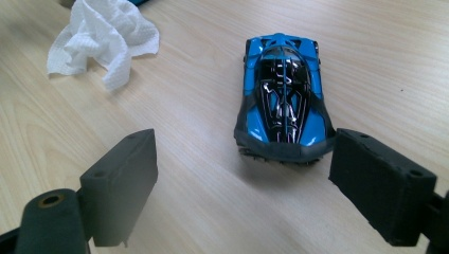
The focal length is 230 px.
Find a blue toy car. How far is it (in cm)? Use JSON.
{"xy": [284, 131], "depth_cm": 15.3}
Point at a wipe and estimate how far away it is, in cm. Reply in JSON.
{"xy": [108, 34], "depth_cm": 22.6}
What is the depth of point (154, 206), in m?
0.162
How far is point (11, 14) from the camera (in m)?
0.339
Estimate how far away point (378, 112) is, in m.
0.191
